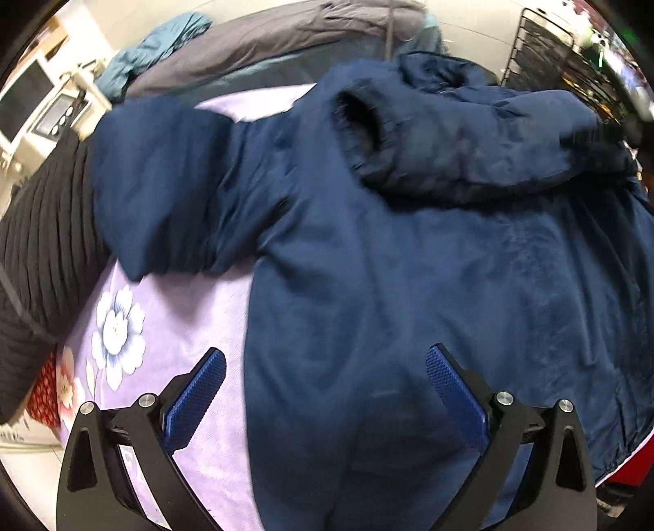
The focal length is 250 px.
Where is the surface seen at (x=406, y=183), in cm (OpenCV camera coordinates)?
(7.0, -7.9, 20.1)

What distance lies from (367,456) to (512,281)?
187mm

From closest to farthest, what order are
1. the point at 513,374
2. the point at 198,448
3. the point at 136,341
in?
the point at 513,374 → the point at 198,448 → the point at 136,341

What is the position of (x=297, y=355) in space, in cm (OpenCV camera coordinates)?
(-2.2, 6.3, 18.3)

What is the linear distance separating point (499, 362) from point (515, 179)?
6.45 inches

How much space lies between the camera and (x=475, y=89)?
0.804 feet

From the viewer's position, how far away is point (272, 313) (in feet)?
0.650

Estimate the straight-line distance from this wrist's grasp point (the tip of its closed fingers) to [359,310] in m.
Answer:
0.062

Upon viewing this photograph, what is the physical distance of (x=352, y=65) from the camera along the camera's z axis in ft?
0.790

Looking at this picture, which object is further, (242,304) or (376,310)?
(242,304)

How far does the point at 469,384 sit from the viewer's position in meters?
0.073

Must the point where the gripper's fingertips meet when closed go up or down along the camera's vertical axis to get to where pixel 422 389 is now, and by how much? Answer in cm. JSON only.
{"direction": "down", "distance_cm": 5.0}

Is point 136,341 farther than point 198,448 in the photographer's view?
Yes

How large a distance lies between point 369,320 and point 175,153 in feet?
0.738

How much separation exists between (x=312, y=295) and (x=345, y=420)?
10.1 centimetres

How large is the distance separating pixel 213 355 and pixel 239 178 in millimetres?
221

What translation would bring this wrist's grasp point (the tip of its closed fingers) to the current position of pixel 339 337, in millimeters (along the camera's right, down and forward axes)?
(10, 13, 52)

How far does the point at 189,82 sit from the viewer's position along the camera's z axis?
2.129ft

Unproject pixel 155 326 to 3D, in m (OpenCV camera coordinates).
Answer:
(-0.204, 0.063, 0.241)

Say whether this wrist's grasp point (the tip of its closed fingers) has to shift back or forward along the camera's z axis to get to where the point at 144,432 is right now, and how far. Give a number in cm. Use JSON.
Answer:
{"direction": "back", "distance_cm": 8.4}

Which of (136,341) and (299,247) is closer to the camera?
(299,247)

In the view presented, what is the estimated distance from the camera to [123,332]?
24.7 centimetres

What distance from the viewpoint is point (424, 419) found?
0.151 metres

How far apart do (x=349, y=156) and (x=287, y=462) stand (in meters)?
0.270

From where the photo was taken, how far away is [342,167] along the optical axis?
8.36 inches

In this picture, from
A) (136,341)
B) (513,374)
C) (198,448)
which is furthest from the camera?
(136,341)

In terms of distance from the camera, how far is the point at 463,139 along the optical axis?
6.94 inches
